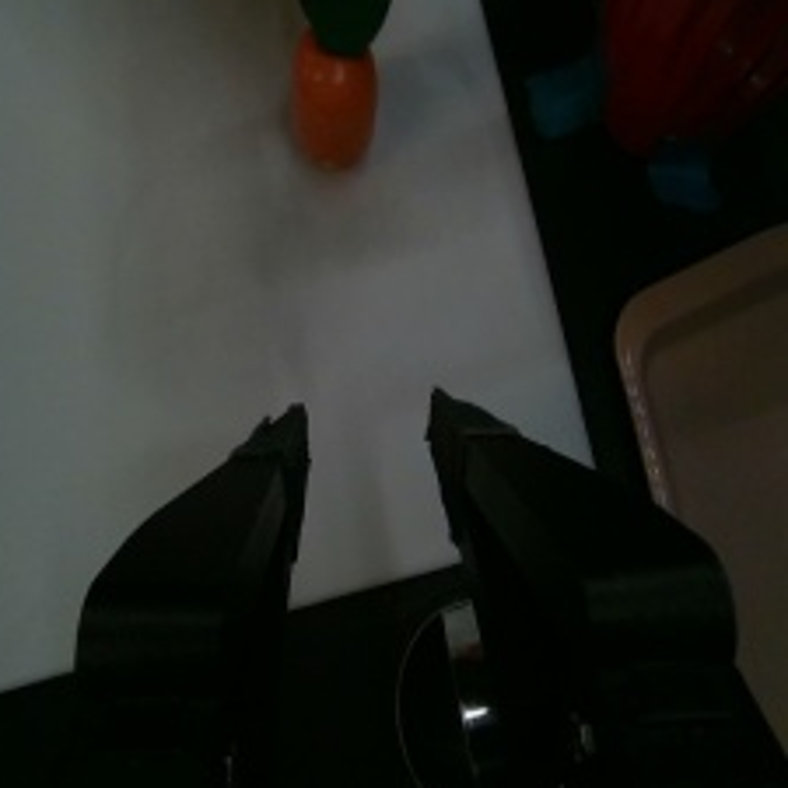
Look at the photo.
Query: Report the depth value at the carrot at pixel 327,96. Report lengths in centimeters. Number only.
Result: 23.2
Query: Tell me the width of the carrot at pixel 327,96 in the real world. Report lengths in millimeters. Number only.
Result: 37
